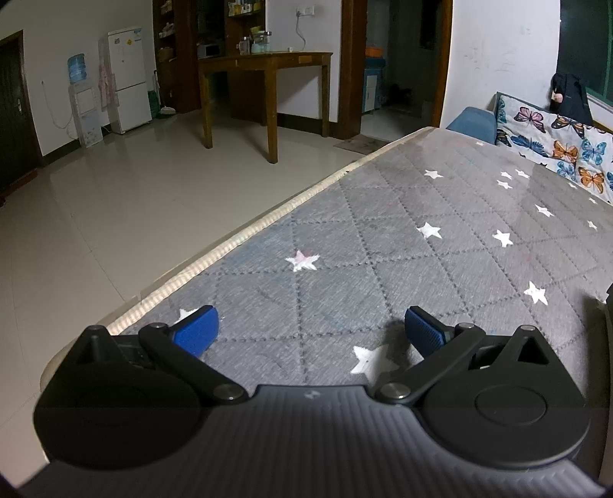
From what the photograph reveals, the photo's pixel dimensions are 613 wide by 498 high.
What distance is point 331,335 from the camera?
15.4 cm

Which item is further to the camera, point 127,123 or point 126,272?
point 127,123

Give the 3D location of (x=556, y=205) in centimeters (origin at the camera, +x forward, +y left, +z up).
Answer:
(28.7, -33.5, 4.6)

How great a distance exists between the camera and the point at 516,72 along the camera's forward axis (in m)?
1.309

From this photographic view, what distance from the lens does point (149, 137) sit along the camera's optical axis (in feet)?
8.826

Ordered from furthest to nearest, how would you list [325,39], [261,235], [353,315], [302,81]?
[302,81]
[325,39]
[261,235]
[353,315]

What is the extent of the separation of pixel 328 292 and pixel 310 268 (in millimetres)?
24

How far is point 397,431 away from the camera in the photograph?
0.045m

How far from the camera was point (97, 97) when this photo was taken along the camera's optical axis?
2766 mm

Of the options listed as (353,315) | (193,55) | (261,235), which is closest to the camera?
(353,315)

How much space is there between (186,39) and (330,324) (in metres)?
4.371

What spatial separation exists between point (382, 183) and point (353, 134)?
7.711 ft

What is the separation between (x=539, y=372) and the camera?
0.174 ft

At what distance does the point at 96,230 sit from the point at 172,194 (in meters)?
0.535

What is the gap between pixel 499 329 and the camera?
150 mm

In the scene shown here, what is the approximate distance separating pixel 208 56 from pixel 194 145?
2258 mm

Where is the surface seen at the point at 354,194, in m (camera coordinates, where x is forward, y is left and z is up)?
(0.280, -0.040, 0.043)

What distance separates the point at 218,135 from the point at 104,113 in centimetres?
221.1

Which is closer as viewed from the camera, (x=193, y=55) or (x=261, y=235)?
(x=261, y=235)

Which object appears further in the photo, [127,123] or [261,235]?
[127,123]

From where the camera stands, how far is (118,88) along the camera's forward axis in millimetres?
2676

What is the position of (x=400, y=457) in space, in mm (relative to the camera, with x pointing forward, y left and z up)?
(38, -16, -40)

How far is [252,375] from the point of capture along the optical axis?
132mm
